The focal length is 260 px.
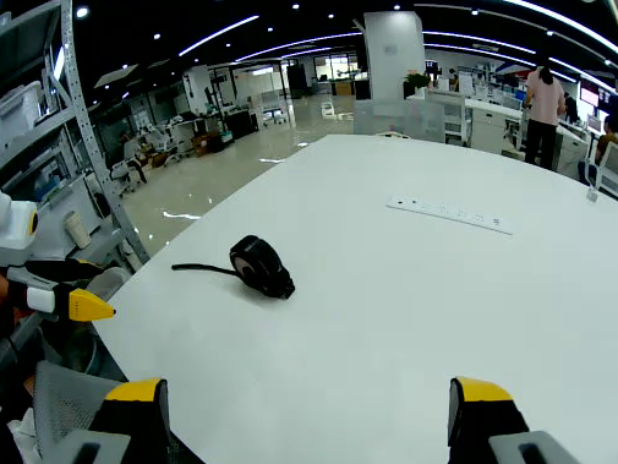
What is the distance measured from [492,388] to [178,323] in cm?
42.8

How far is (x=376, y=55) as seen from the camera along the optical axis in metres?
4.643

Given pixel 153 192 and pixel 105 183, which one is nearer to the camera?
pixel 105 183

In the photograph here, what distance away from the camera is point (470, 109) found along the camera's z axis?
2301 millimetres

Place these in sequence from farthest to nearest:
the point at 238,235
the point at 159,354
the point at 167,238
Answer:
the point at 167,238
the point at 238,235
the point at 159,354

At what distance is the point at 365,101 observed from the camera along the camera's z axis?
3.680 ft

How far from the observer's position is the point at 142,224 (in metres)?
2.630

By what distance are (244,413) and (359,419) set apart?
13.4 cm

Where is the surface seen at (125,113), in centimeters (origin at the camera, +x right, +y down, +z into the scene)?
(-446.0, -307.3, 470.1)

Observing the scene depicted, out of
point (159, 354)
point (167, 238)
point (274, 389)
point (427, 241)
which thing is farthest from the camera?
point (167, 238)

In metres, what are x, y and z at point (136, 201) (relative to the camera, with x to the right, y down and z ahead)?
(-2.663, -0.548, 3.366)

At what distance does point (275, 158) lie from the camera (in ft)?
11.709

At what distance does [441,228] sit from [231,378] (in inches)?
18.02

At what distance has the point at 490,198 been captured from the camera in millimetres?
548

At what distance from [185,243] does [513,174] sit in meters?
1.019

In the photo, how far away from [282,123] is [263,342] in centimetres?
587.3

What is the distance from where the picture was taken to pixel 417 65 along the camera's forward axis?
4359mm

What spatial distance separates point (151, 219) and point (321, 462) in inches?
124.76

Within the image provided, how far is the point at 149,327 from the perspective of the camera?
14.60 inches

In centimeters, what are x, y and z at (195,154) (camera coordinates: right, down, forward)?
(-229.3, -161.4, 475.9)

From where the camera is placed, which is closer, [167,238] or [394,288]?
[394,288]

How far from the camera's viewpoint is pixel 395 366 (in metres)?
0.267

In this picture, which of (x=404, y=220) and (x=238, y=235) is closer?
(x=404, y=220)
